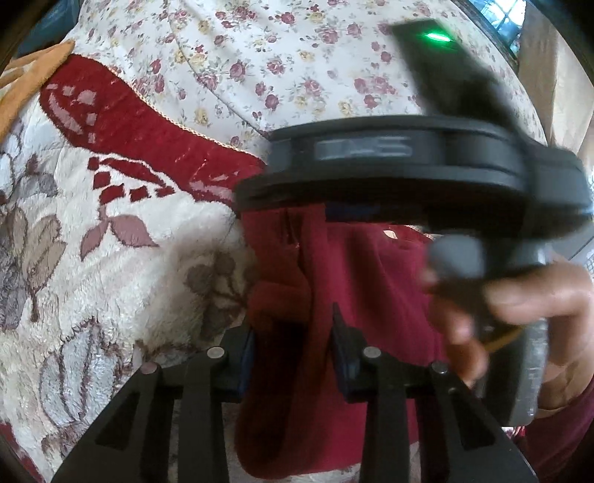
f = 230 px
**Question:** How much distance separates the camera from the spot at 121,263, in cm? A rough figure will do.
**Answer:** About 14 centimeters

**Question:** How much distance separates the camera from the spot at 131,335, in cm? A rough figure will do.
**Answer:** About 11 centimeters

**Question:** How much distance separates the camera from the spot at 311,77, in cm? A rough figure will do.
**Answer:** About 27 centimeters

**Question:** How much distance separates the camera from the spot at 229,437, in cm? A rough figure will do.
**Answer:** About 10 centimeters

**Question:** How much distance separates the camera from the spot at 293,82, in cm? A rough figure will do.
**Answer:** About 26 centimeters

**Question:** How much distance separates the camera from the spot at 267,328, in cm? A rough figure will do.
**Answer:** About 11 centimeters

